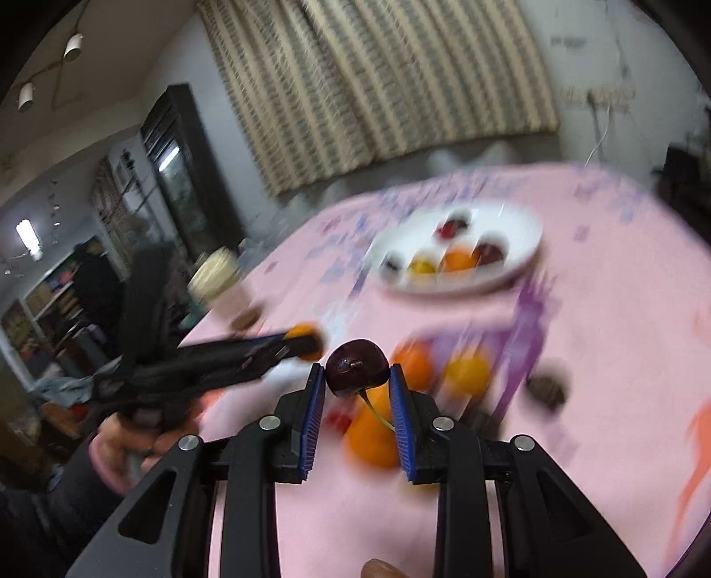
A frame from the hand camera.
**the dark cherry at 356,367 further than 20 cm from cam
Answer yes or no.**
No

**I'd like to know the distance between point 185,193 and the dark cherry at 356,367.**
187 cm

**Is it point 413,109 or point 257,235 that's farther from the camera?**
Point 257,235

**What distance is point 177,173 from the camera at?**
135 cm

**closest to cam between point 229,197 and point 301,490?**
Point 301,490

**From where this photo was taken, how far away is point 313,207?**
141 cm

